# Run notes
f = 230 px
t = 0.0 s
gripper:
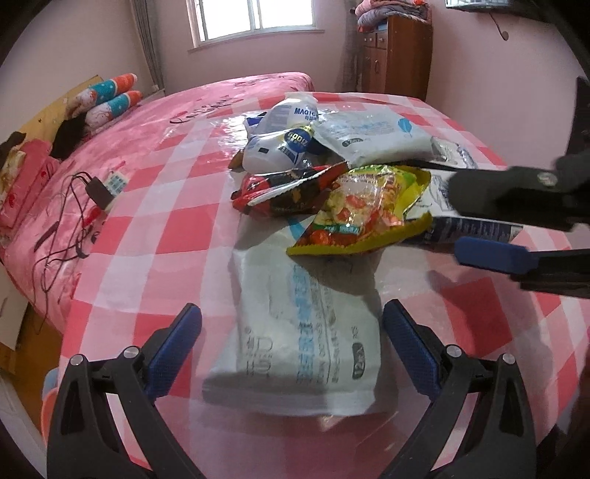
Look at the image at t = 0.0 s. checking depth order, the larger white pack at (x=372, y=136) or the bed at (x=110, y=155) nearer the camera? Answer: The larger white pack
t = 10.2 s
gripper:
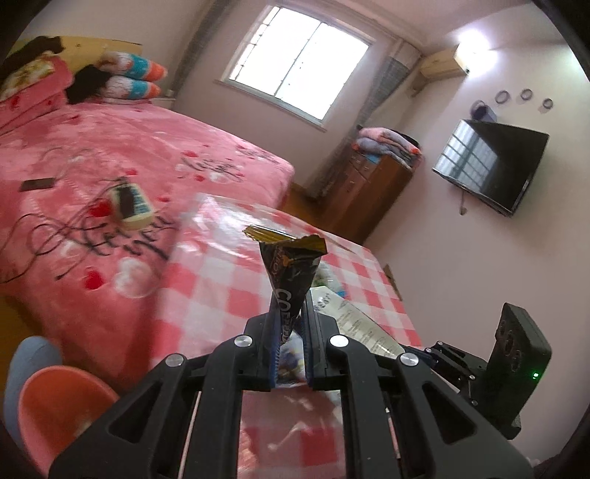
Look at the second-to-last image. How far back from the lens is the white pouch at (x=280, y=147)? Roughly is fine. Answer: 17 cm
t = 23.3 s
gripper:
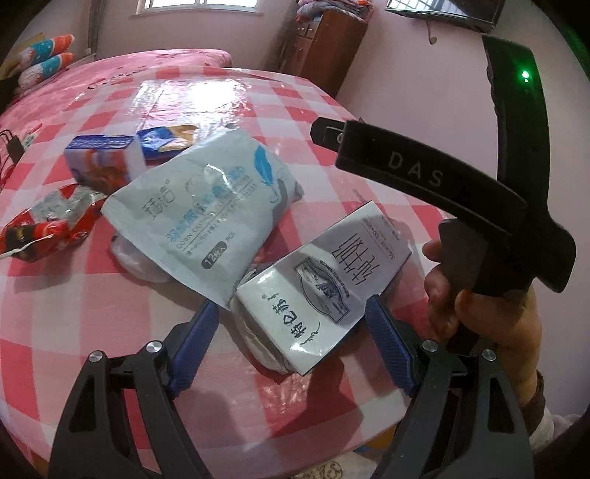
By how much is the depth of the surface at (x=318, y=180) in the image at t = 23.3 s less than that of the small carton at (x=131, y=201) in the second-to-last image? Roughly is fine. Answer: 20 cm
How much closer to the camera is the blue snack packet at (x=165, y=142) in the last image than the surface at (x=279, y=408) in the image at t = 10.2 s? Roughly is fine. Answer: 5 cm
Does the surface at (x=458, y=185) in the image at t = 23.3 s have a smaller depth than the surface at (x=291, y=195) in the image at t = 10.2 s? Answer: Yes
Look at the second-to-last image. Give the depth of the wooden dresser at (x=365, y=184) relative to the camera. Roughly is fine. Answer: 162 cm
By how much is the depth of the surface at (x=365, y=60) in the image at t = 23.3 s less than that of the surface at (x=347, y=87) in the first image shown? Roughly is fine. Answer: 100 cm
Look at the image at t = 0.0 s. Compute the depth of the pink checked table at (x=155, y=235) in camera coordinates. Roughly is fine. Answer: 19 cm
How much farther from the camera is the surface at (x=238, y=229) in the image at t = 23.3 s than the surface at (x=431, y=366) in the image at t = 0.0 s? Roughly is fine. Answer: 7 cm
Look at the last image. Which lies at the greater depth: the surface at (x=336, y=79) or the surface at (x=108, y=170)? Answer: The surface at (x=336, y=79)
